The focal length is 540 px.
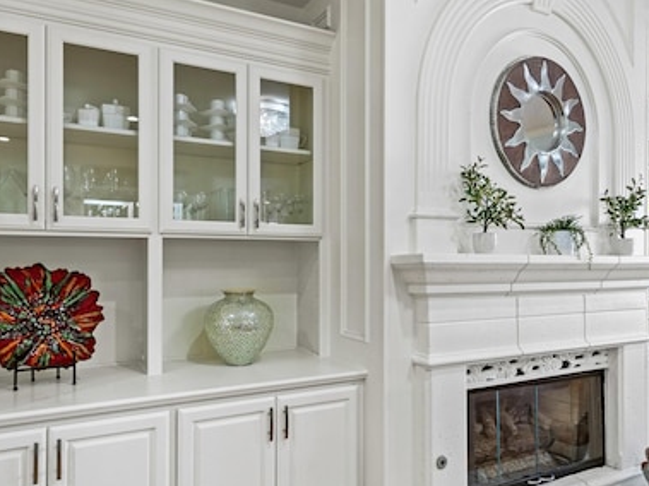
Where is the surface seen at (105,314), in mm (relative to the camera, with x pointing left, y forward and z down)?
(1051, 2542, 340)

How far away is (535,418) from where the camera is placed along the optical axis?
2853mm

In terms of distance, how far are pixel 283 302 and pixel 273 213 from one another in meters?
0.59

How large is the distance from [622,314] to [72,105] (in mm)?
2984

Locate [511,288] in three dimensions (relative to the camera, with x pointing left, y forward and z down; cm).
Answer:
(-88, 257, 21)

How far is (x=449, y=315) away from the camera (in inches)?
95.4

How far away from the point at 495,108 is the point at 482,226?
618mm

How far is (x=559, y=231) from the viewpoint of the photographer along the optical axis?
2860 millimetres

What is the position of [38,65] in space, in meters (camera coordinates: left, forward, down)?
(1.13, 2.08, -0.70)

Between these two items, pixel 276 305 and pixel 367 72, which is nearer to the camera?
pixel 367 72

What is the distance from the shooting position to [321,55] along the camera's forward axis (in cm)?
270

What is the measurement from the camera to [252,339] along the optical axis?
8.22 ft

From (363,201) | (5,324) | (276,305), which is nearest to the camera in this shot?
(5,324)

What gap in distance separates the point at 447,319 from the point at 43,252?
1856 millimetres

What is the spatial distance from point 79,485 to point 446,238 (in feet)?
5.96

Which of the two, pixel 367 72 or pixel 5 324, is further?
pixel 367 72

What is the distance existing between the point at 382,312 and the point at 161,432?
102 cm

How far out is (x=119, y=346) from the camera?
256 centimetres

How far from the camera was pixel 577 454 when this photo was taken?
118 inches

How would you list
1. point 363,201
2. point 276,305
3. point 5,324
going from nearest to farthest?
1. point 5,324
2. point 363,201
3. point 276,305

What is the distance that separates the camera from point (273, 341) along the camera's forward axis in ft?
9.48

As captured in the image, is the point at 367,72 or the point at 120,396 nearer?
the point at 120,396

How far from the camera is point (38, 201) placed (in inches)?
81.5
